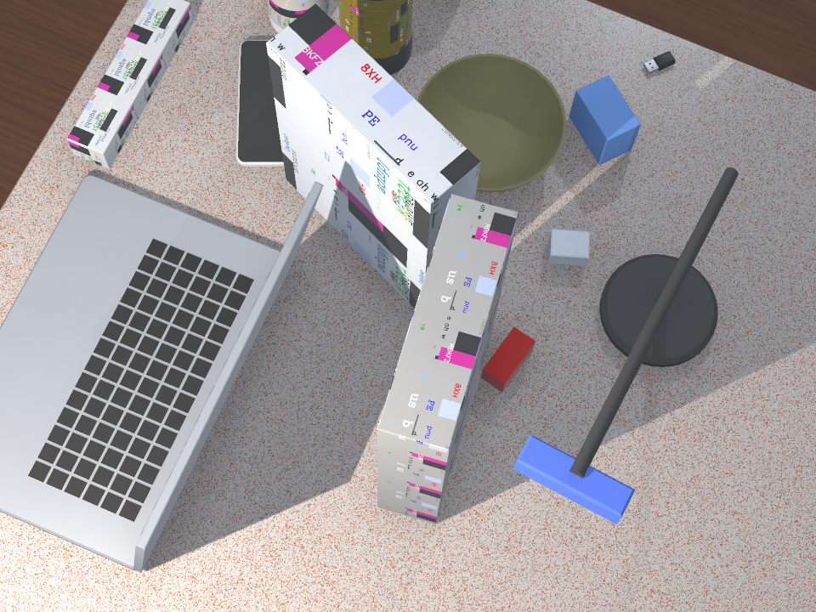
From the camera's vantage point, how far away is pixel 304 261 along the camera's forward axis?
4.727ft

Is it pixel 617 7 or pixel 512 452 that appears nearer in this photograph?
pixel 512 452

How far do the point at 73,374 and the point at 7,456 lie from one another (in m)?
0.099

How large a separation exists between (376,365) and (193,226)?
0.765 ft

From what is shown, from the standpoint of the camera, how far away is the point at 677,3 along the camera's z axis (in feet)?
7.566

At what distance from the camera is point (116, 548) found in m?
1.327

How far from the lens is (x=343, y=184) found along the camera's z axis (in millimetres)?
1322

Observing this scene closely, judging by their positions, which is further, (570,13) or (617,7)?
(617,7)

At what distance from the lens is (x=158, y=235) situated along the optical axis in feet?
4.706

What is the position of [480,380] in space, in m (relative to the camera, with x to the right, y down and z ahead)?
(0.071, 0.073, 1.401)

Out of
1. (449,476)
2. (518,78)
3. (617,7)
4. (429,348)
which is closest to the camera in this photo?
(429,348)

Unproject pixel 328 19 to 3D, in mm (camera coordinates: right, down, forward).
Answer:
(-68, -244, 1221)

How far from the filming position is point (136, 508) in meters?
1.339

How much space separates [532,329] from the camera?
1.420 m

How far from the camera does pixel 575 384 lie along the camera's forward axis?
55.19 inches

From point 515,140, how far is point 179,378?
42.3cm

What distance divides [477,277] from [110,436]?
435 mm
